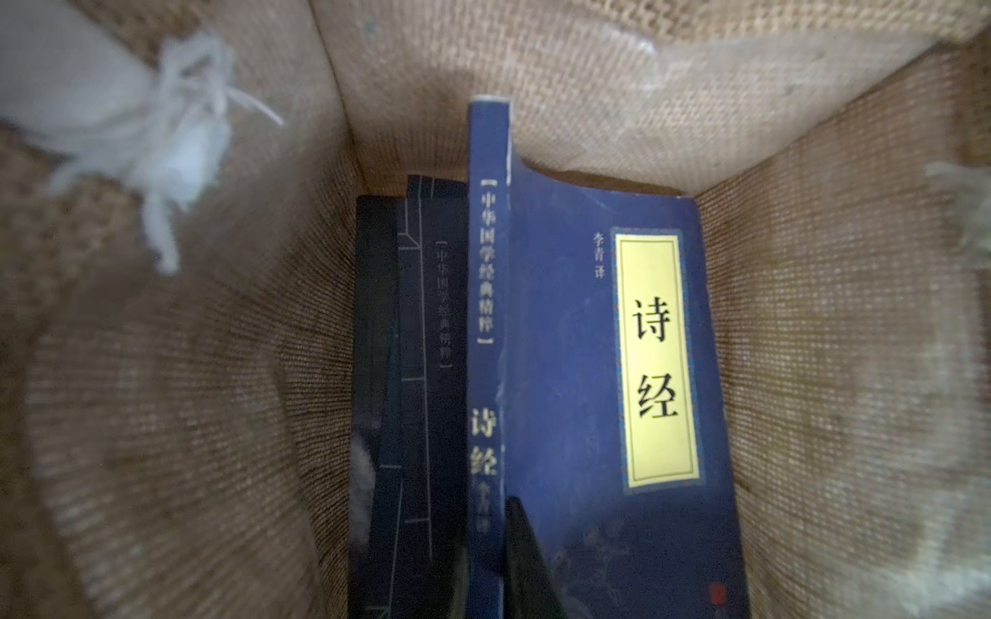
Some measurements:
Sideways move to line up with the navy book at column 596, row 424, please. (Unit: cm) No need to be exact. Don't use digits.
right: four centimetres
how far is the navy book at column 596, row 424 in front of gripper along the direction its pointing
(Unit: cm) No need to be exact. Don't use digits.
three centimetres
